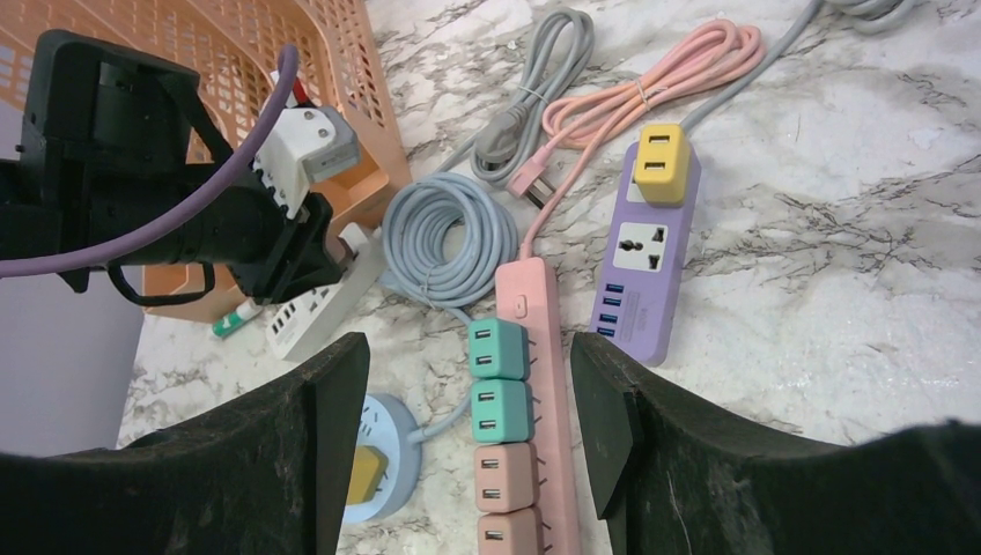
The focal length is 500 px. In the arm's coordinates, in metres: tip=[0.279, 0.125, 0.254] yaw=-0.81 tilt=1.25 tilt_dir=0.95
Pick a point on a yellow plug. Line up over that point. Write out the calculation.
Yellow plug: at (658, 168)
Where the gripper would land: (656, 401)
Error right in the picture ≈ 0.034 m
Error up in the picture ≈ 0.133 m
Picture right, in the arm's axes = (cos(yaw), sin(yaw)) = (cos(-0.81), sin(-0.81)) = (0.689, -0.724)
Picture up, in the arm's axes = (-sin(yaw), cos(yaw)) = (0.724, 0.689)
Move = error right · picture right + error up · picture up = 0.034 · (0.689, -0.724) + 0.133 · (0.724, 0.689) = (0.120, 0.067) m
Target = tip + move = (0.279, 0.125) + (0.120, 0.067) = (0.399, 0.192) m
Distance to move = √(0.120² + 0.067²) = 0.137 m
Already lined up (within 0.02 m)? 0.137 ≥ 0.02, so no
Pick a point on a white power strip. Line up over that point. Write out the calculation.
White power strip: at (308, 318)
Where the gripper would land: (656, 401)
Error right in the picture ≈ -0.322 m
Error up in the picture ≈ 0.097 m
Picture right, in the arm's axes = (cos(yaw), sin(yaw)) = (cos(-0.81), sin(-0.81)) = (0.689, -0.724)
Picture up, in the arm's axes = (-sin(yaw), cos(yaw)) = (0.724, 0.689)
Move = error right · picture right + error up · picture up = -0.322 · (0.689, -0.724) + 0.097 · (0.724, 0.689) = (-0.152, 0.300) m
Target = tip + move = (0.279, 0.125) + (-0.152, 0.300) = (0.127, 0.425) m
Distance to move = √((-0.152)² + 0.300²) = 0.336 m
Already lined up (within 0.02 m)? 0.336 ≥ 0.02, so no
